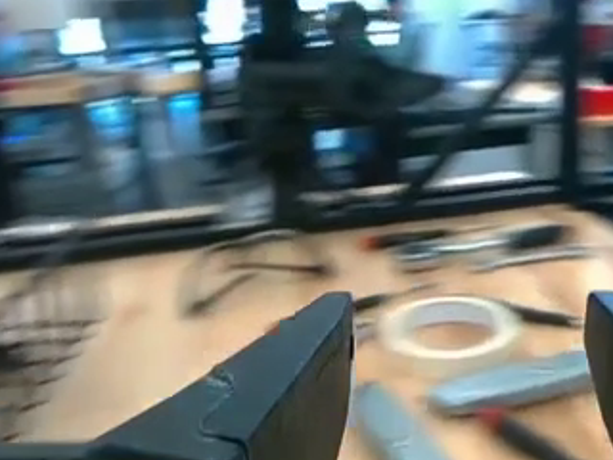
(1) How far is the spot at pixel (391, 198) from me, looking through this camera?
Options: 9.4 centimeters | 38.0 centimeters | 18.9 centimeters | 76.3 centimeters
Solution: 76.3 centimeters
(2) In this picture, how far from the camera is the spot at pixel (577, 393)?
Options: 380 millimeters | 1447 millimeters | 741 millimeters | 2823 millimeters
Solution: 380 millimeters
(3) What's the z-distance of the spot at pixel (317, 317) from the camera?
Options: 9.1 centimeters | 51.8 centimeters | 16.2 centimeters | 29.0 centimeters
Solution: 9.1 centimeters
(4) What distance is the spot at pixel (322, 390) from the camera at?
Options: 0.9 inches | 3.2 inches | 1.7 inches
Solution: 3.2 inches
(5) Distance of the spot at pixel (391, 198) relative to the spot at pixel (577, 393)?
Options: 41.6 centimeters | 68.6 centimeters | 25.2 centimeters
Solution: 41.6 centimeters
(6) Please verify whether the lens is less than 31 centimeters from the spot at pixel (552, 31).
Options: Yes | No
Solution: No
